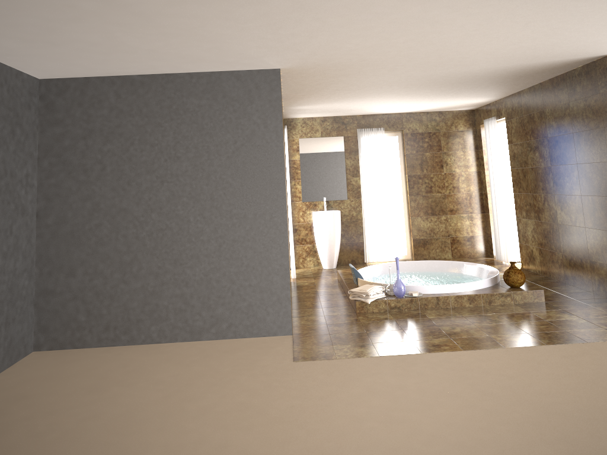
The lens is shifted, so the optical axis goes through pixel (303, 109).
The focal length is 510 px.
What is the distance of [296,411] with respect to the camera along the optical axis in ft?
10.2

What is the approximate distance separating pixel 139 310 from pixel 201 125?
1778mm

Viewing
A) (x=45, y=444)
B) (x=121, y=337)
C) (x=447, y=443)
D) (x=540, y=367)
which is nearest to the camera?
(x=447, y=443)

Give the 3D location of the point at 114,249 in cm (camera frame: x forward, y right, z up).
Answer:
(475, -175, -130)

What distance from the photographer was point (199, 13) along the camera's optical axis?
3362mm

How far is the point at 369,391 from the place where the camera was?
3.34 meters

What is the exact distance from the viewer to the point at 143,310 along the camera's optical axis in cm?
468

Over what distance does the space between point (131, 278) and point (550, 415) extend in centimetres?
349

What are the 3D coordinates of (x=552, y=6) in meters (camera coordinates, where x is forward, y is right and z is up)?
(3.59, 1.74, 0.72)

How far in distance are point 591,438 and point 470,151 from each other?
6466 mm

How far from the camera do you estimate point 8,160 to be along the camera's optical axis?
14.2ft

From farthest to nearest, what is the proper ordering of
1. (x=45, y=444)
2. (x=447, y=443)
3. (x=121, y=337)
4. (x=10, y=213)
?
1. (x=121, y=337)
2. (x=10, y=213)
3. (x=45, y=444)
4. (x=447, y=443)

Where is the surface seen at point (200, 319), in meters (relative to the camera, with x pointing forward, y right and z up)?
(4.68, -0.94, -1.91)

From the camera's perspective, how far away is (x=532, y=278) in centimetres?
662

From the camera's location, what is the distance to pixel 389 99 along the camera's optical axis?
24.0 feet

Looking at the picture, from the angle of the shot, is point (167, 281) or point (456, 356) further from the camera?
point (167, 281)

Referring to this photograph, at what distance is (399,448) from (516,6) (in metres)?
2.79

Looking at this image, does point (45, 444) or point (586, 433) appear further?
point (45, 444)

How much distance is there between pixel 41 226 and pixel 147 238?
984mm

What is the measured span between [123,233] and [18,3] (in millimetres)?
2497

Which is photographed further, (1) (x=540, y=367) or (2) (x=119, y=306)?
(2) (x=119, y=306)

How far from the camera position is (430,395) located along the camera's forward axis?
3.23 meters

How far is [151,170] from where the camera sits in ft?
16.0
